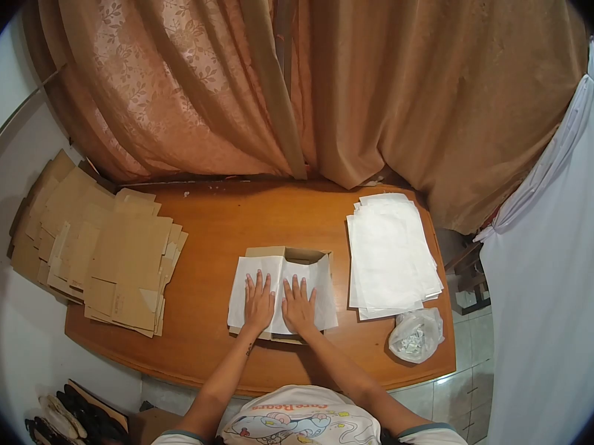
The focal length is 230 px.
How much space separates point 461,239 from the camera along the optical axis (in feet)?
5.193

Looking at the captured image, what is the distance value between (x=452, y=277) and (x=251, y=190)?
63.05 inches

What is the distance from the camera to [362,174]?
841 millimetres

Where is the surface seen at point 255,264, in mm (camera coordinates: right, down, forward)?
(-121, 125, 660)

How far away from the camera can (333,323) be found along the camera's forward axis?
523 millimetres

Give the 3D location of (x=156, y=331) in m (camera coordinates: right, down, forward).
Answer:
(-0.463, 0.358, 0.585)

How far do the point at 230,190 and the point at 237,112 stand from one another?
36.5 cm

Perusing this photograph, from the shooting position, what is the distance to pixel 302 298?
1.978ft

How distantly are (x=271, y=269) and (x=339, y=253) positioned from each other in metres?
0.251

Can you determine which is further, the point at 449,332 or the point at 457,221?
the point at 457,221

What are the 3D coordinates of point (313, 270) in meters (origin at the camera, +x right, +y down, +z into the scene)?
(0.049, 0.144, 0.683)

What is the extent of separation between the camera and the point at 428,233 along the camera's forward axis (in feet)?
2.625

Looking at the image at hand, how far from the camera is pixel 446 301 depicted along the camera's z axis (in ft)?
2.171

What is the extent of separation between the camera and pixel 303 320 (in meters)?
0.541

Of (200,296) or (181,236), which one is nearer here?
(200,296)

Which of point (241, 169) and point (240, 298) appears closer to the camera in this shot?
point (240, 298)

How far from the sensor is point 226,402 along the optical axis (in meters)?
0.335

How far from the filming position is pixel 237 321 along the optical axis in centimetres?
58.5

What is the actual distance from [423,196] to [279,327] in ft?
2.588

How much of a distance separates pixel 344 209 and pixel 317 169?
202 millimetres

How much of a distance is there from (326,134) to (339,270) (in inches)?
17.33
